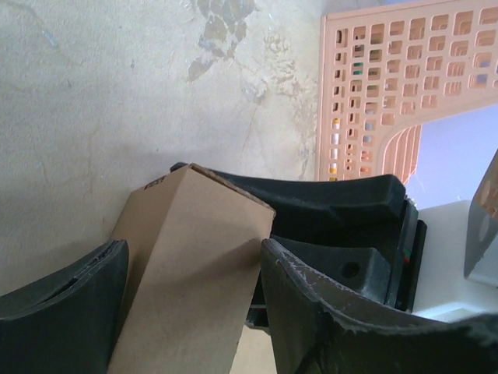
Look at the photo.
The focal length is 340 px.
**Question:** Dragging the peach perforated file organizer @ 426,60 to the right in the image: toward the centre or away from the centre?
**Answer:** Away from the centre

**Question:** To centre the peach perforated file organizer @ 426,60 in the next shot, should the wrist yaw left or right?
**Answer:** Right

